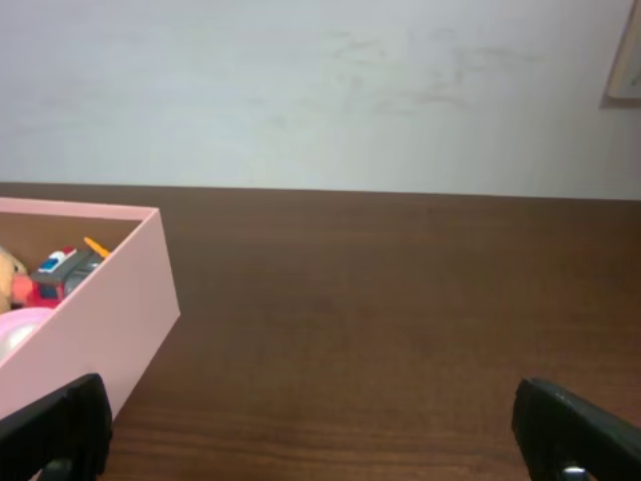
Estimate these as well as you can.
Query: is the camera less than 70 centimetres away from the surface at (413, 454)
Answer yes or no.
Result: Yes.
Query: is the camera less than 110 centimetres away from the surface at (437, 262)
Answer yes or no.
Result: Yes.
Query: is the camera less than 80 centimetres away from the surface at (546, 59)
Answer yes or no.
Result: Yes.
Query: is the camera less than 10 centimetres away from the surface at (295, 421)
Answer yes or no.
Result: No.
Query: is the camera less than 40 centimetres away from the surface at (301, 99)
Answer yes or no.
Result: No.
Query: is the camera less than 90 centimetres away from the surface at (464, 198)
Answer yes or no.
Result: Yes.
